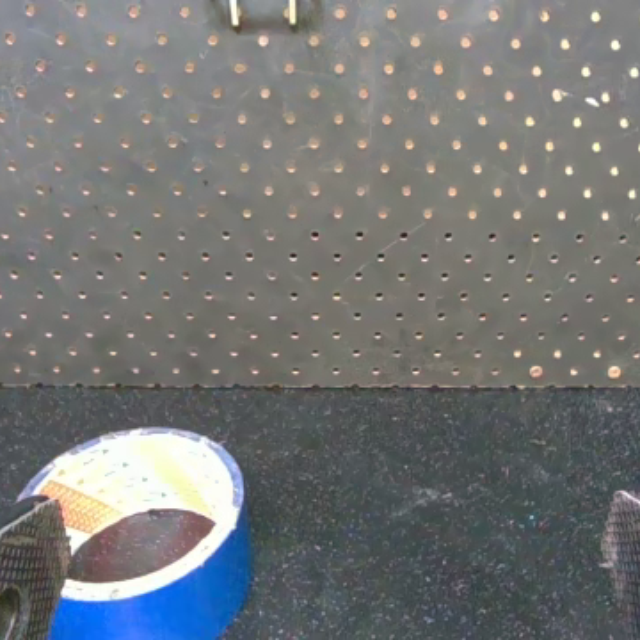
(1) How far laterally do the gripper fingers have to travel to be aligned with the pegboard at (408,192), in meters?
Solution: Right by 0.035 meters
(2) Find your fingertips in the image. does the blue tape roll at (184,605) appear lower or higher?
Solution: Lower
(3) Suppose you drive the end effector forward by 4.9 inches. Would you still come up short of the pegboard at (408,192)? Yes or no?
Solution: Yes
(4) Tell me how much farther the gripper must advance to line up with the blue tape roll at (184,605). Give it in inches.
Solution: 2.6 inches
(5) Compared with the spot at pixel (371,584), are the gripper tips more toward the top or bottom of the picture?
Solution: Top
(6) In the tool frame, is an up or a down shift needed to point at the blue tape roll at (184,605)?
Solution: Down
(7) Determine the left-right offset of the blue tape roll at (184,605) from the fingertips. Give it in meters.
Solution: Left by 0.058 meters
